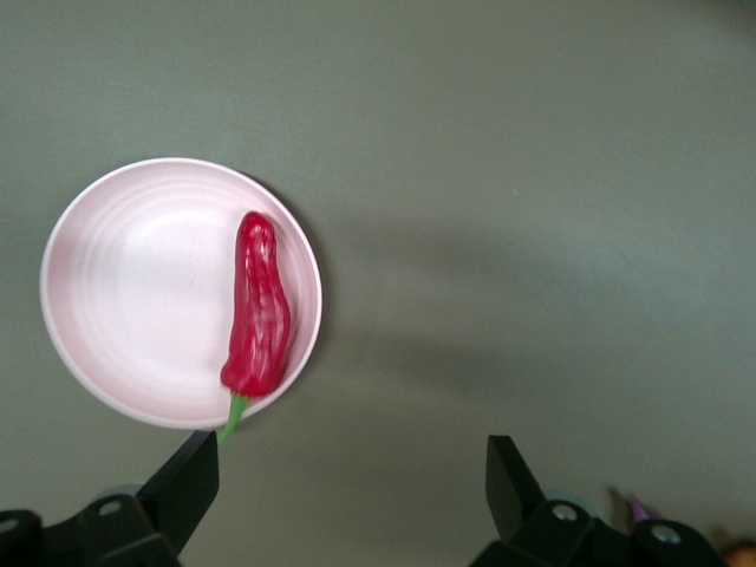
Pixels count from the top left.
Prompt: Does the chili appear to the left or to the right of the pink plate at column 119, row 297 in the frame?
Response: right

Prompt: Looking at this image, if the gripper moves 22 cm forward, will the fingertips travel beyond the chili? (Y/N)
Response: Y

